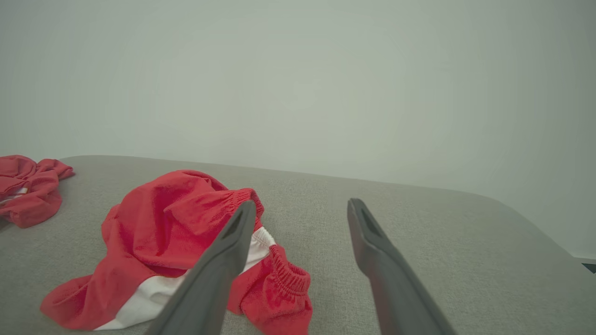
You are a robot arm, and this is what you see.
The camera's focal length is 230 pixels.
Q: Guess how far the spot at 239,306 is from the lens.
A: The spot at 239,306 is at a depth of 19.4 centimeters.
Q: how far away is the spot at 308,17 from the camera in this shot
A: The spot at 308,17 sits 55.2 centimeters from the camera.
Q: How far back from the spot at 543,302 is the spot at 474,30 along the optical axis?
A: Subtracting the depth of the spot at 543,302 from that of the spot at 474,30 gives 27.5 centimeters.
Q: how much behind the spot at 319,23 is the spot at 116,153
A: The spot at 116,153 is farther from the camera than the spot at 319,23 by 23.5 centimeters.
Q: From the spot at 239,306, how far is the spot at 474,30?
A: The vector from the spot at 239,306 to the spot at 474,30 has a length of 73.0 centimeters.
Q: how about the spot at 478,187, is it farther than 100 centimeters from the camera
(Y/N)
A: N.
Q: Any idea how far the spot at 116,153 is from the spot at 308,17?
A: As the crow flies, the spot at 116,153 to the spot at 308,17 is 76.5 centimeters.
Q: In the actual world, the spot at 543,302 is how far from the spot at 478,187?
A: The spot at 478,187 lies at a distance from the spot at 543,302 of about 50.7 centimeters.
